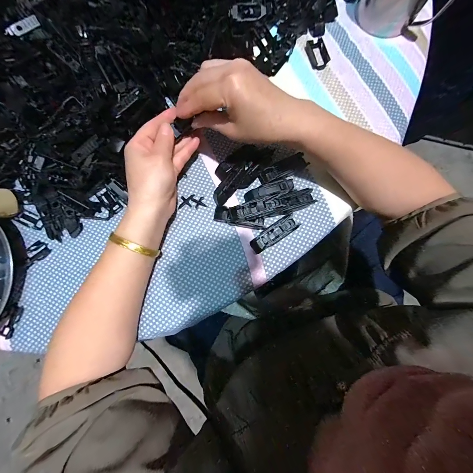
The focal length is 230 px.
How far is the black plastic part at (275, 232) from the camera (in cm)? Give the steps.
Edge pixels: (252, 249), (294, 220)
Physical size ≈ 6.5 cm
Size in the image = √((294 − 252)² + (249 − 220)²) = 51 px
Depth = focal length × physical size / size in the image = 230 × 6.5 / 51 = 29.3 cm
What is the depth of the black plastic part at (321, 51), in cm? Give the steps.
Edge pixels: (310, 39), (322, 69)
Physical size ≈ 4.7 cm
Size in the image = √((322 − 310)² + (69 − 39)²) = 32 px
Depth = focal length × physical size / size in the image = 230 × 4.7 / 32 = 33.8 cm
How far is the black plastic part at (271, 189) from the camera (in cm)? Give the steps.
Edge pixels: (243, 197), (294, 184)
Physical size ≈ 6.8 cm
Size in the image = √((294 − 243)² + (197 − 184)²) = 53 px
Depth = focal length × physical size / size in the image = 230 × 6.8 / 53 = 29.5 cm
